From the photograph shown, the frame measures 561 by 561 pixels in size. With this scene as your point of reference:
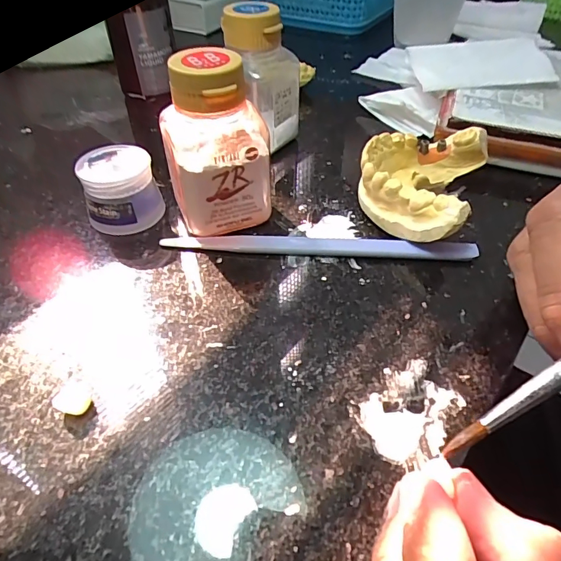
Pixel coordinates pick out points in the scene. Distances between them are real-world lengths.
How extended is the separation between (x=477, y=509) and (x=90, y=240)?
182 mm

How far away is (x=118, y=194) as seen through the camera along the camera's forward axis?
0.630 feet

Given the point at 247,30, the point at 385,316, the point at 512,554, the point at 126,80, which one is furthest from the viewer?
the point at 126,80

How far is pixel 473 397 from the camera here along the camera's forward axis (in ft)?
0.474

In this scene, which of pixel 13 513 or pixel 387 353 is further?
pixel 387 353

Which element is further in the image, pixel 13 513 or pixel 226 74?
pixel 226 74

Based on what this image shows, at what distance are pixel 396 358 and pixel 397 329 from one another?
0.014 meters

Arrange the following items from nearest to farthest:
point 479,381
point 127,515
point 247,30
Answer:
1. point 127,515
2. point 479,381
3. point 247,30

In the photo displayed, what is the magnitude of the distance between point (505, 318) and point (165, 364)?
5.12 inches

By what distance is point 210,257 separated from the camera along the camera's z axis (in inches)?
7.60

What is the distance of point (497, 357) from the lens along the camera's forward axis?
156mm

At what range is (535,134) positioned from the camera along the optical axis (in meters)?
0.230

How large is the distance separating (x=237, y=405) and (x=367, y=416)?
0.042m

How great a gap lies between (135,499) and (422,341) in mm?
109

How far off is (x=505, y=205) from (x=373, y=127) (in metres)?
0.117

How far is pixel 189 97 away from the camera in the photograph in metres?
0.164

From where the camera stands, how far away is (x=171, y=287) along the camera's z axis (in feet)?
0.589

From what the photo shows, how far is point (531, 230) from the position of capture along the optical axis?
135mm

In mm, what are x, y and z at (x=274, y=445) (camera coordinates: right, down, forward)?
(-2, 51, 133)

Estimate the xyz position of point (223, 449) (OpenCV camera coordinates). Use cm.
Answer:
(-1.7, 5.2, 13.2)

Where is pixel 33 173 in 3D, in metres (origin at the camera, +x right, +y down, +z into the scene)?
(-0.284, -0.124, 0.497)

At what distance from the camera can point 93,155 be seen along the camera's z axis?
20.0 centimetres

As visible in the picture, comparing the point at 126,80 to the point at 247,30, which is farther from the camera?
the point at 126,80
